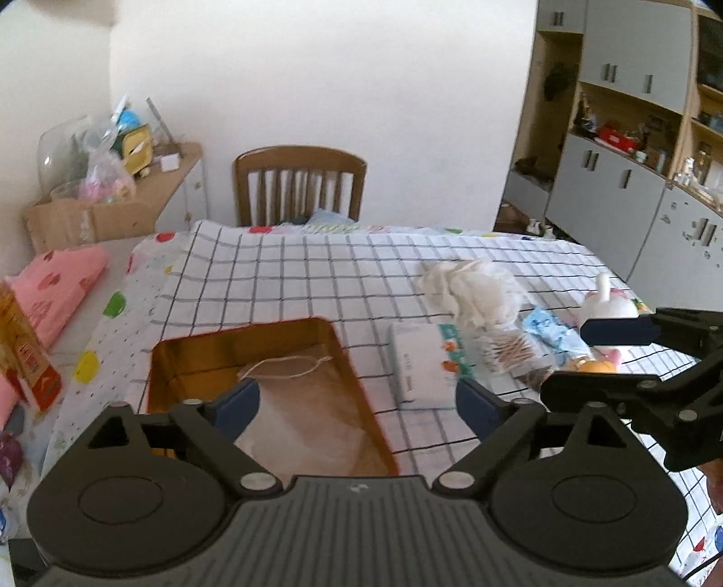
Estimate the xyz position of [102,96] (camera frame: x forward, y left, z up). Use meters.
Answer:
(0.720, 0.848, 0.677)

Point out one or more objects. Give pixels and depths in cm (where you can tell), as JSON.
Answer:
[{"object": "cloth pouch", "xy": [298, 398], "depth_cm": 31.6}, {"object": "checked fabric tablecloth", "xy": [316, 271], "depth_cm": 50.9}, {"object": "red tin", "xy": [362, 384]}]

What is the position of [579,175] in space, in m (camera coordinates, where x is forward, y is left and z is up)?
(2.070, -1.707, 0.962)

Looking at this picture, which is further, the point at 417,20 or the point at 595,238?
the point at 595,238

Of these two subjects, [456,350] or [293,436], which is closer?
[293,436]

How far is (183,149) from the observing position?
965mm

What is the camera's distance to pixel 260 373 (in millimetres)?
329

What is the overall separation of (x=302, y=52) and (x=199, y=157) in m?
0.499

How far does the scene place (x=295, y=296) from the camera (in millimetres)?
457

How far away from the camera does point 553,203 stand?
2.409 m

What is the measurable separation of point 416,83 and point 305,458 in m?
1.253

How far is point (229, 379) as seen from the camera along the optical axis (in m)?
0.332

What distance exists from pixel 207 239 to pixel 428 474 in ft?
1.555

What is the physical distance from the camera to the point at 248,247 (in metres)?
0.543

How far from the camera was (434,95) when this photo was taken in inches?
42.89

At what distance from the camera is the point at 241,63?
0.875 m

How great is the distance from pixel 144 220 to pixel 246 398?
0.615m

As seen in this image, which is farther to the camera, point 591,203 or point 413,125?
point 591,203
